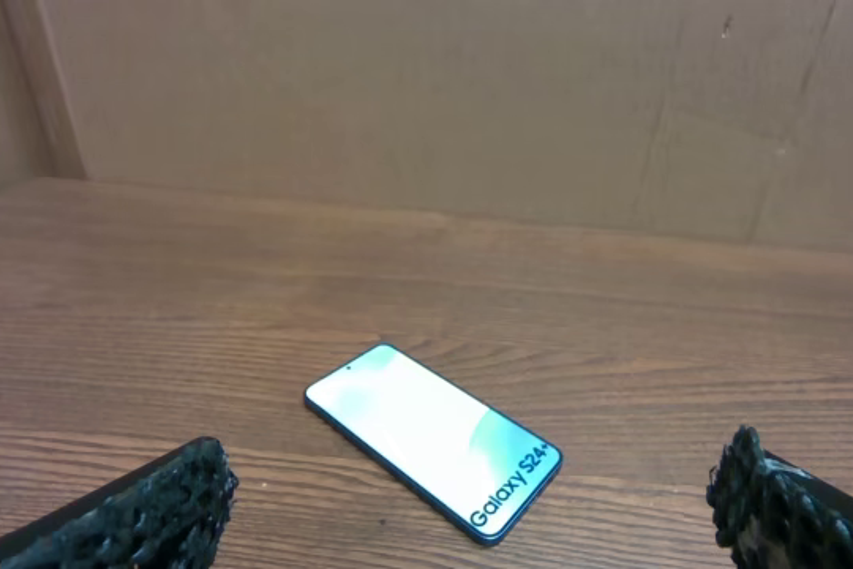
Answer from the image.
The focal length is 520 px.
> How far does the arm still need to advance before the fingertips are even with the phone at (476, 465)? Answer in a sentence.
Looking down the gripper's axis, the fingertips are behind the phone by 14.5 centimeters.
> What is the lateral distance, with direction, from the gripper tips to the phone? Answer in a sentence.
Measured left/right from the fingertips, the phone sits 0.4 centimeters left.
